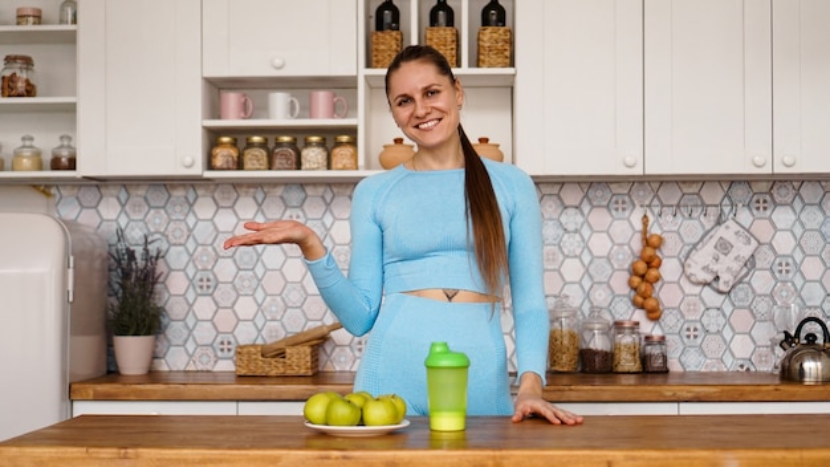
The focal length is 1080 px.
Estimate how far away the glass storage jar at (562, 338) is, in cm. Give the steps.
Edge pixels: (564, 295), (563, 372)
Real size: about 26.9 cm
Size in pixels = sqrt((564 - 563)^2 + (372 - 295)^2) = 77 px
Distance from the camera = focal length * real size / size in pixels = 1080 * 26.9 / 77 = 377.3 cm
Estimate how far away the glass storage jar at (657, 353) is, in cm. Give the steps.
Edge pixels: (654, 334), (655, 373)
Real size: about 13.4 cm
Size in pixels = sqrt((655 - 654)^2 + (373 - 334)^2) = 39 px
Distance from the camera = focal length * real size / size in pixels = 1080 * 13.4 / 39 = 371.1 cm
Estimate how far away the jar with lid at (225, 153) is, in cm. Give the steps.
Edge pixels: (225, 136), (225, 170)
Real size: about 11.6 cm
Size in pixels = 170 - 136 = 34 px
Distance from the camera = focal length * real size / size in pixels = 1080 * 11.6 / 34 = 368.5 cm
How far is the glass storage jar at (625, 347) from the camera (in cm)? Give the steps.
Edge pixels: (627, 320), (627, 373)
Real size: about 18.3 cm
Size in pixels = 373 - 320 = 53 px
Distance from the camera = focal length * real size / size in pixels = 1080 * 18.3 / 53 = 372.9 cm
